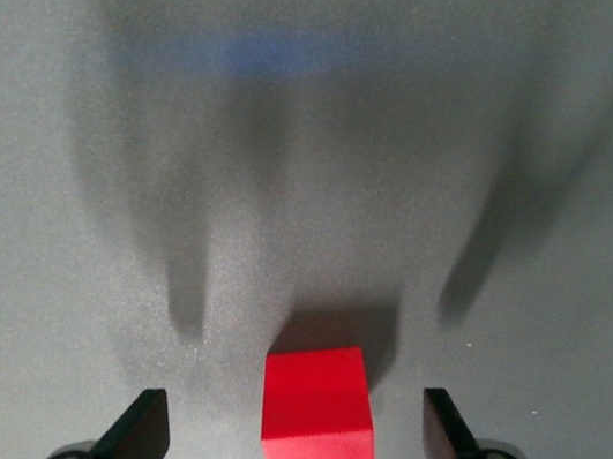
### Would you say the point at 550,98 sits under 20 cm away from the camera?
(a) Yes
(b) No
a

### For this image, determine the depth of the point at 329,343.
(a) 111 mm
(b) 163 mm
b

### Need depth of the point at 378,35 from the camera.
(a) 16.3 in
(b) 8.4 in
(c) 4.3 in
c

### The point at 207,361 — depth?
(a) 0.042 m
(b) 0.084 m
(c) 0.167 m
c

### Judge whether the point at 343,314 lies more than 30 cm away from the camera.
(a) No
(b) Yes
a

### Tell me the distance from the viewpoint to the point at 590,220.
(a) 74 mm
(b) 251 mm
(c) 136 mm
c

